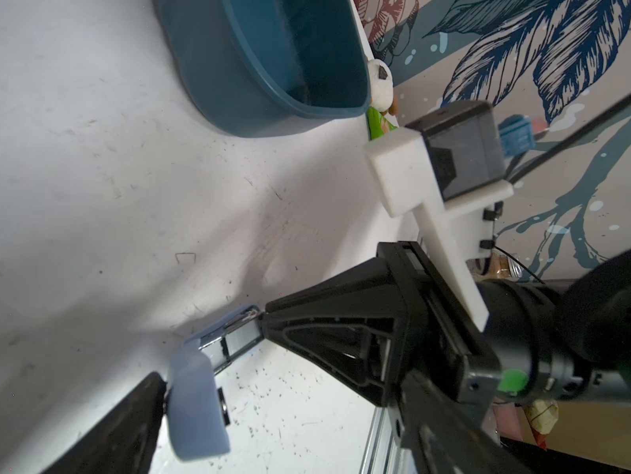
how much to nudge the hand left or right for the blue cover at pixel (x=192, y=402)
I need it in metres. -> 0.029 left
